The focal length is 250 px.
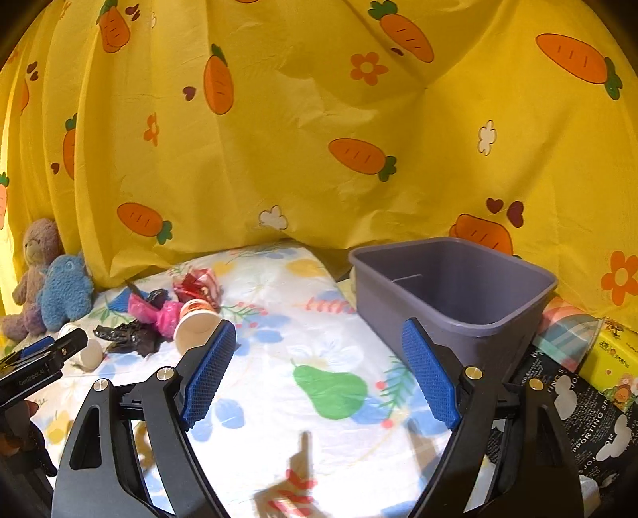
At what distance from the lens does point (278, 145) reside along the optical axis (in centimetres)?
48.8

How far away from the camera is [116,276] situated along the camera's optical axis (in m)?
0.45

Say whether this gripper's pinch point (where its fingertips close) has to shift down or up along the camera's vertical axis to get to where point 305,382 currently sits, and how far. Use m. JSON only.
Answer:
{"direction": "down", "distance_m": 0.089}

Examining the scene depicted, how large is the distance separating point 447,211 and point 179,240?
64.4 cm

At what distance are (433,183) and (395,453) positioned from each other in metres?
0.56

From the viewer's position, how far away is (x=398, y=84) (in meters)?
0.44

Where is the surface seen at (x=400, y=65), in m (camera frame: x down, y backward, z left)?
(-0.438, -0.399, -0.187)

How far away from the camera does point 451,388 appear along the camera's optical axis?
2.50 inches

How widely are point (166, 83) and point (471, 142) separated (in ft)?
2.07

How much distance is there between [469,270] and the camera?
14.46 inches

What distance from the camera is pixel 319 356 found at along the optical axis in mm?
267

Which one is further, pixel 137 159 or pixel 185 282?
pixel 137 159

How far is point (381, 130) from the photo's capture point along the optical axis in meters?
0.50

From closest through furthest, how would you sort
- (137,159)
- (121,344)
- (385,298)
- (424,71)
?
(385,298), (121,344), (424,71), (137,159)

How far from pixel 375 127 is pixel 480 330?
1.653ft

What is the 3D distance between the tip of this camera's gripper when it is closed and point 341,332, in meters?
0.18

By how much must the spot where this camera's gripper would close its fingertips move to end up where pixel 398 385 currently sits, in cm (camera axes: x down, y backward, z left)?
(8.6, -8.1, -7.8)

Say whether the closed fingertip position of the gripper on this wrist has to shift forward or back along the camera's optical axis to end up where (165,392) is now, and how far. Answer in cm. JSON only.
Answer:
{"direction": "back", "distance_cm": 6.9}

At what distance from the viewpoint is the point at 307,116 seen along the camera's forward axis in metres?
0.49

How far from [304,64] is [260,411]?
0.63 meters

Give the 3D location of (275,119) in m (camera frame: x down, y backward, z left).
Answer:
(-0.313, -0.476, 0.092)

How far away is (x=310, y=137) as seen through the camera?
51.4 centimetres

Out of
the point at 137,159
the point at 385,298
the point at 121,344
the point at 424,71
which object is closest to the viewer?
the point at 385,298

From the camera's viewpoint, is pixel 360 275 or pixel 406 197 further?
pixel 406 197

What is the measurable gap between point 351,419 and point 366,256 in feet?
0.74

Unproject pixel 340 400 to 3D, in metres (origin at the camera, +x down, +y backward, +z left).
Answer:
(0.133, -0.207, -0.022)

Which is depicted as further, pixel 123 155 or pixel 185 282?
pixel 123 155
